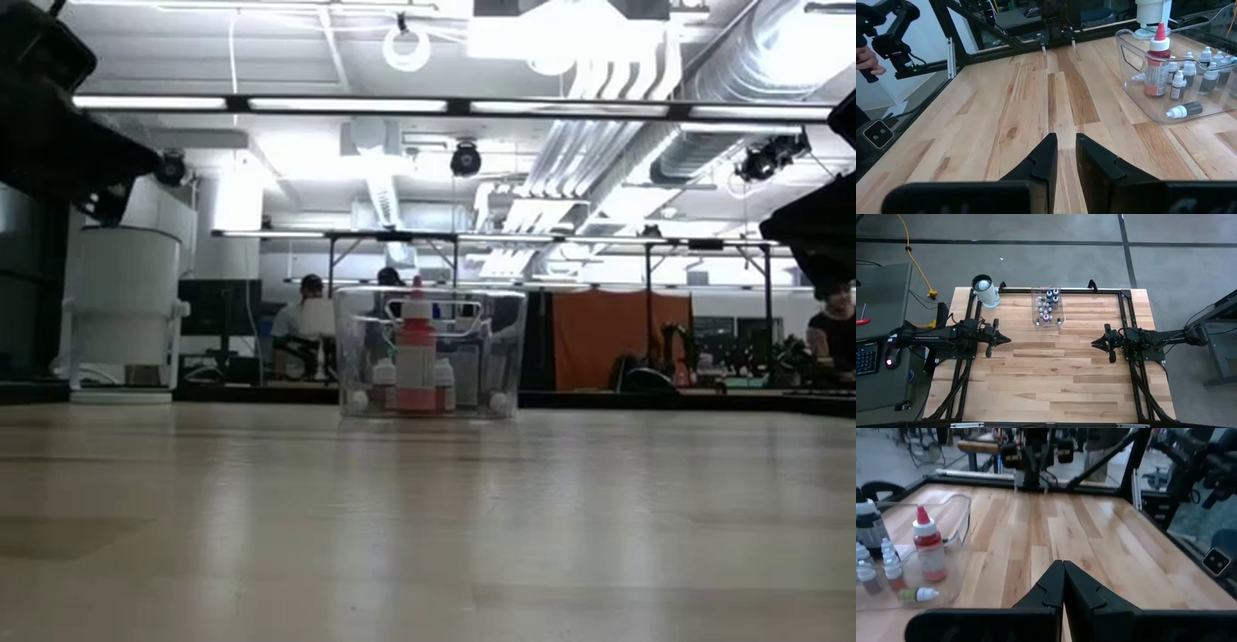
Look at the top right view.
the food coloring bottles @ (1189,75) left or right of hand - Right.
